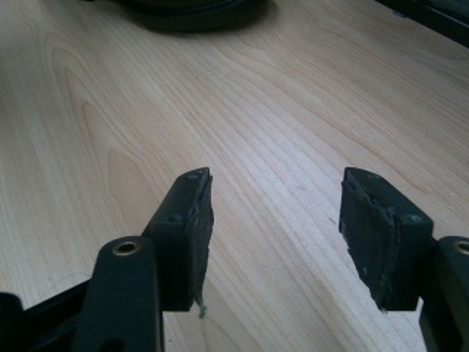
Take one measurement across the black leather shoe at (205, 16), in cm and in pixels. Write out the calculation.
Real span ≈ 11.0 cm
Endpoints: (131, 16), (257, 16)
Apparent span = 257 - 131 = 126 px
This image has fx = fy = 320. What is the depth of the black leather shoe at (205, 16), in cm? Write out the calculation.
Depth = focal length × real span / apparent span = 320 × 11.0 / 126 = 27.9 cm
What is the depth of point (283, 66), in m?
0.227
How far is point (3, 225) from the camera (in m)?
0.203
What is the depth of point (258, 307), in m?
0.153
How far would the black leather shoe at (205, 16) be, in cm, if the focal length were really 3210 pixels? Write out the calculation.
Depth = focal length × real span / apparent span = 3210 × 11.0 / 126 = 280.2 cm
